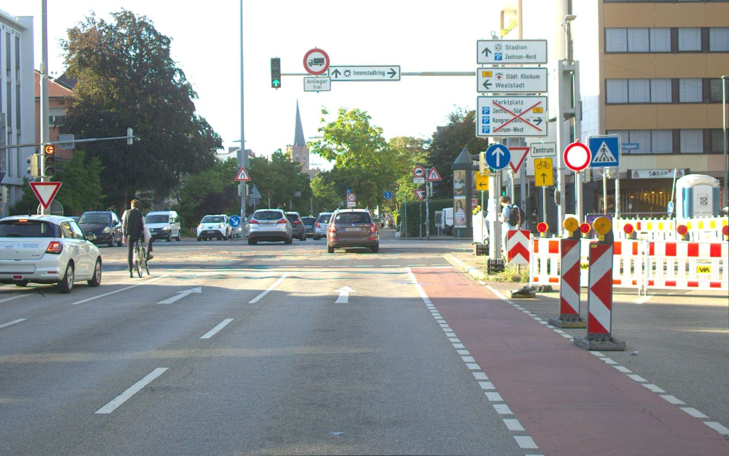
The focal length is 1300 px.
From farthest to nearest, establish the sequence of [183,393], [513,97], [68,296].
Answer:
[513,97]
[68,296]
[183,393]

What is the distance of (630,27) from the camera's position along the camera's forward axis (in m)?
72.1

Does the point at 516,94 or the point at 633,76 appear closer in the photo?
the point at 516,94

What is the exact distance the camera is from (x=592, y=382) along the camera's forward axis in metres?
12.0

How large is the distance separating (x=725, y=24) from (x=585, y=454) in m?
67.7

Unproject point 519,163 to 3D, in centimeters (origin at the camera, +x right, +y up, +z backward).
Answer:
(360, 135, -2977)

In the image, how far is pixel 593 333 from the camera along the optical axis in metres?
14.7

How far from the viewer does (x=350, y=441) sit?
8.90m

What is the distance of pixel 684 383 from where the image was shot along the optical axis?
39.2 feet

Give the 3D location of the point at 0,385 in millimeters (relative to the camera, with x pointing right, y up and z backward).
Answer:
(-3233, -1438, -11621)

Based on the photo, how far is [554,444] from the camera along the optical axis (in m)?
8.72

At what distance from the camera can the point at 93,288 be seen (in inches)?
1031

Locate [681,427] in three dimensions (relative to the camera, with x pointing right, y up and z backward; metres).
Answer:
(2.33, -1.47, -9.48)

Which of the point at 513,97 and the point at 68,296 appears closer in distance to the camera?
the point at 68,296

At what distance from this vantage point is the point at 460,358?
45.4ft

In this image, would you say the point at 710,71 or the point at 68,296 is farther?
the point at 710,71

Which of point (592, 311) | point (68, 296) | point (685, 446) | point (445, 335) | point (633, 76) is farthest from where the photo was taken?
point (633, 76)

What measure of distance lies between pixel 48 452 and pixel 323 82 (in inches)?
1078

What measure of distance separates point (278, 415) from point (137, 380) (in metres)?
2.50

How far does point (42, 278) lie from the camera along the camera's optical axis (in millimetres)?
24308

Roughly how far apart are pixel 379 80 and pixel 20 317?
58.8 ft

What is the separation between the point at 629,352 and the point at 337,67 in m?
21.8

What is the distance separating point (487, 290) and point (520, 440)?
17011 millimetres
